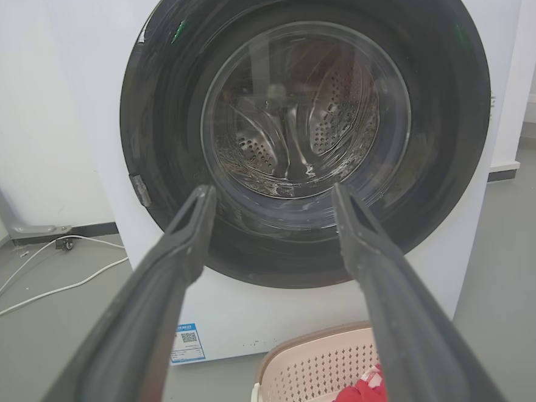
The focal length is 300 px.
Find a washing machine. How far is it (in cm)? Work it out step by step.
Location: (275, 80)
Edges: (95, 163), (488, 163)
Size in the image = 488 - 95 = 393 px
Physical size: about 60.3 cm
Distance from the camera = focal length * physical size / size in the image = 300 * 60.3 / 393 = 46.0 cm
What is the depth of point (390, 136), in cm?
46.7
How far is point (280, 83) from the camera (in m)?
0.436
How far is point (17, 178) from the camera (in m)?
1.017
